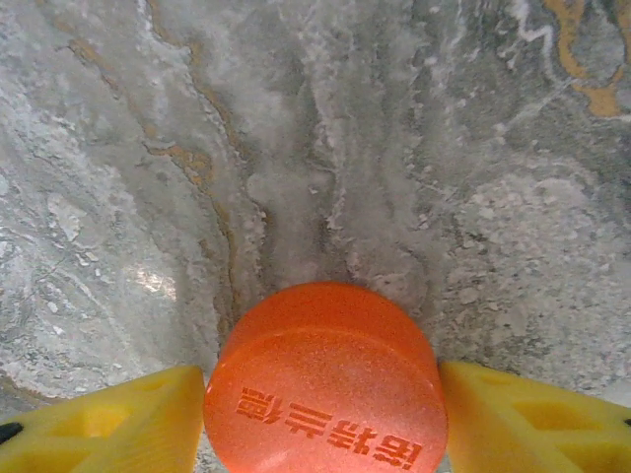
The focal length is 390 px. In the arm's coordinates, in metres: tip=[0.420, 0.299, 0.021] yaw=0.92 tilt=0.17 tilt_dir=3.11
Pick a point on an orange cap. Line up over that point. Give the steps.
Orange cap: pixel (325, 380)
Spot straight below the gripper: (321, 382)
Offset right in the image ≈ 0.003 m
Offset up in the image ≈ 0.013 m
Image right, in the arm's axes = (cos(yaw), sin(yaw)) = (cos(0.92), sin(0.92)) = (0.606, 0.796)
Image up, in the arm's axes = (-sin(yaw), cos(yaw)) = (-0.796, 0.606)
Move = offset right * image right + offset up * image up = 0.003 * (0.606, 0.796) + 0.013 * (-0.796, 0.606) = (-0.009, 0.010) m
Target = tip + move = (0.420, 0.299) + (-0.009, 0.010) = (0.411, 0.309) m
Length of the move = sqrt((-0.009)^2 + 0.010^2) = 0.013 m
Lined up to begin with (within 0.02 m)? 0.013 < 0.02, so yes
